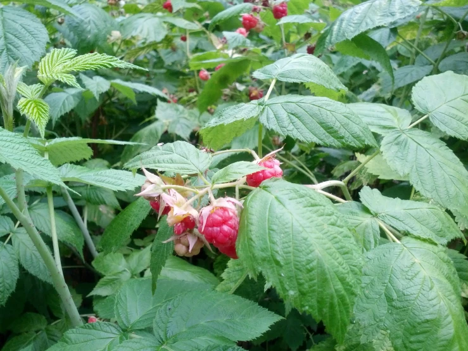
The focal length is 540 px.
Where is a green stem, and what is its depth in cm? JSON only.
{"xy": [54, 229], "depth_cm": 30.3}
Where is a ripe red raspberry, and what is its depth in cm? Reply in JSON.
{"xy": [220, 227], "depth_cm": 21.9}
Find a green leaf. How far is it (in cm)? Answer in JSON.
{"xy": [301, 251], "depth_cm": 20.6}
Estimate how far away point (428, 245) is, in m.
0.249
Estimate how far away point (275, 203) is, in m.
0.216
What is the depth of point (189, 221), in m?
0.227
